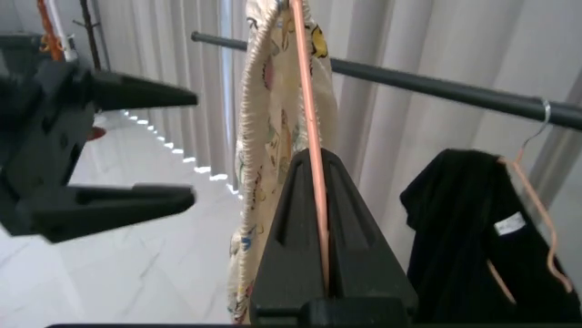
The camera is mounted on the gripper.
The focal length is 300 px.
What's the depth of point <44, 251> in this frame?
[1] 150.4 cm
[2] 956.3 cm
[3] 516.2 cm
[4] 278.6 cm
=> [1]
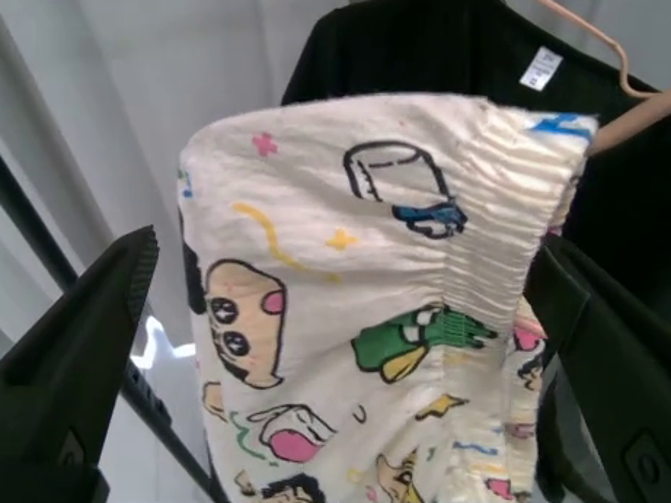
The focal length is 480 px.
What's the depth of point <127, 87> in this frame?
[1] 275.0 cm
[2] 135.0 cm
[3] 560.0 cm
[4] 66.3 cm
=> [4]
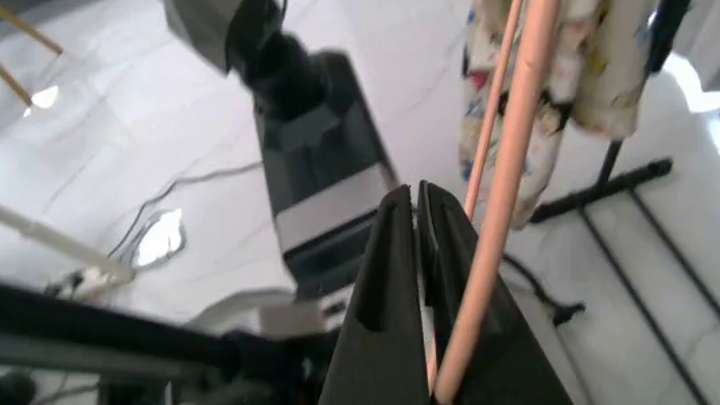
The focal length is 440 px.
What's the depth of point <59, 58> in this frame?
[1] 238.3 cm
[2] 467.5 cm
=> [1]
